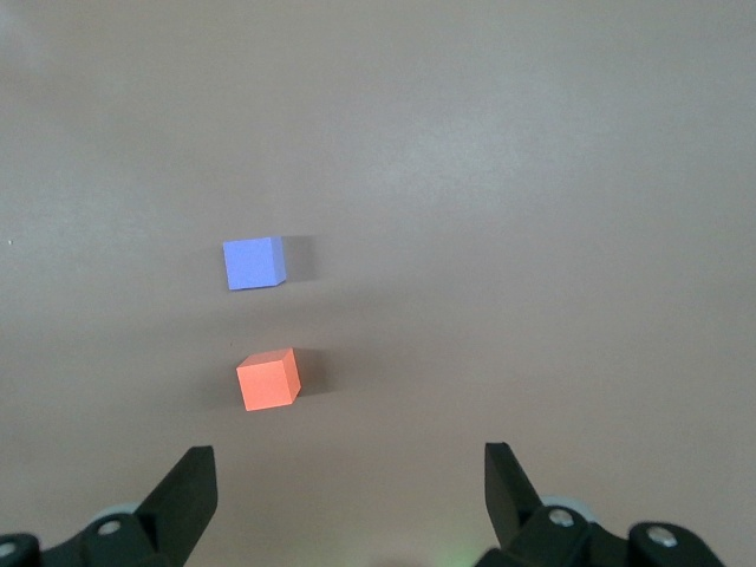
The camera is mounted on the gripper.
[request] If I'm the end effector, what's the offset to the sky-blue block near (255,265) from my fingertips?
[reply] The fingertips will meet the sky-blue block near (255,265) after a gripper-frame move of 14.2cm to the left, 3.7cm up and 41.6cm forward.
